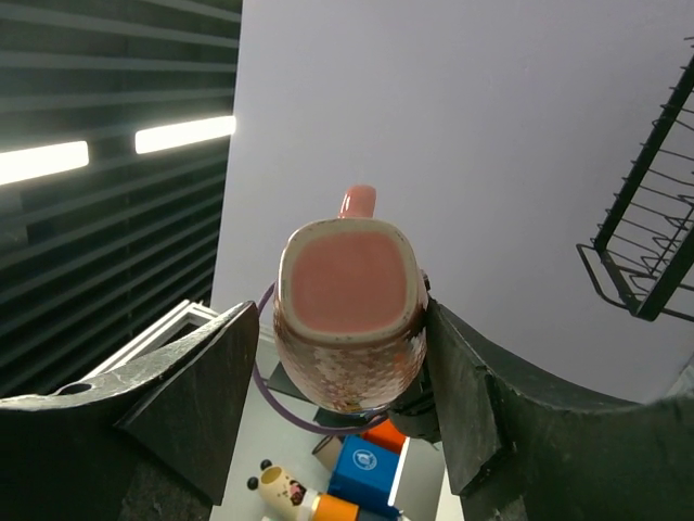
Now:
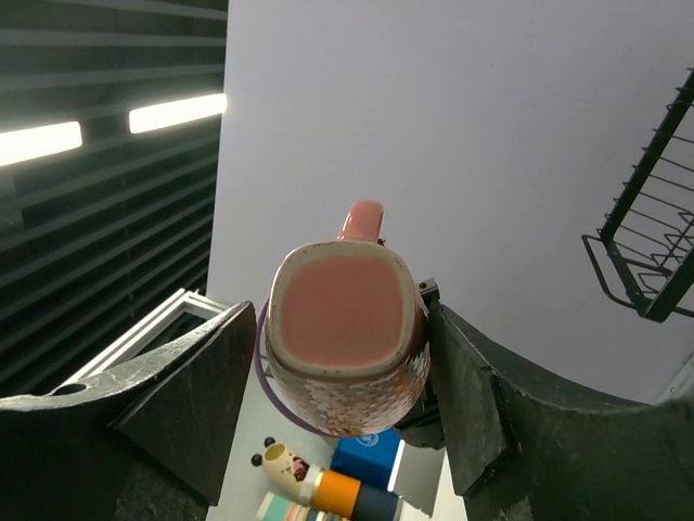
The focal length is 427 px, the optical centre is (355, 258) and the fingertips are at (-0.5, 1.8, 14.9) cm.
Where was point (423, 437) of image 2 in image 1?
[419, 428]
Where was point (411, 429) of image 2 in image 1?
[408, 417]
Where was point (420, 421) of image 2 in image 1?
[417, 406]
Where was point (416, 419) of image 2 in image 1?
[414, 403]
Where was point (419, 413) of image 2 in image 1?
[416, 395]
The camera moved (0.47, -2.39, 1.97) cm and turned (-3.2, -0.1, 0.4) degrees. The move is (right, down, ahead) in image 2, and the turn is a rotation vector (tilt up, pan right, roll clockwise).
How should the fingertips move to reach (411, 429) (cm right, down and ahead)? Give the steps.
Same point in image 1: (408, 417)
Lens distortion: small
With the camera's turn undone = (408, 417) rotated by (3.2, 0.1, -0.4) degrees = (409, 390)
Disparity in y = 390 - 429 = -39 px
Pixels from centre = 390 - 258 = 132 px
Depth = (focal length × move down - pixels from centre × move ahead) / disparity = (427 × (-2.39) - 132 × 1.97) / (-39) = (-1020.53 - 260.04) / (-39) = -1280.57 / (-39) = 32.8 cm
Right of the camera = (x - centre x) × depth / focal length = (411 - 355) × 32.8 / 427 = 4.3 cm
Down from the camera = (y - centre y) × depth / focal length = (429 - 258) × 32.8 / 427 = 13.1 cm
From the fingertips = (right, down, depth) - fingertips = (4.3, 13.1, 32.8) - (-0.5, 1.8, 14.9) = (4.8, 11.3, 17.9) cm
Would closing now pinch that exact spot? no
